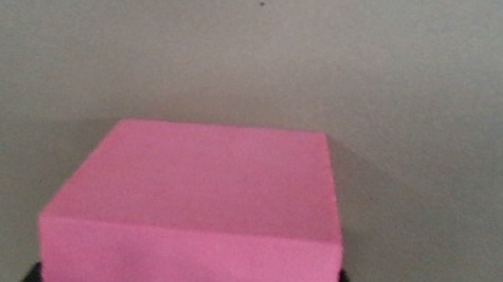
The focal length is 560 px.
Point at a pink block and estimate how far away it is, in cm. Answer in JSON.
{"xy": [193, 242], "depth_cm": 10.4}
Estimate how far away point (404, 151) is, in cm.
15.5
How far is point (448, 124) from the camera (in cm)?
15.2
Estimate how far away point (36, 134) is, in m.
0.166
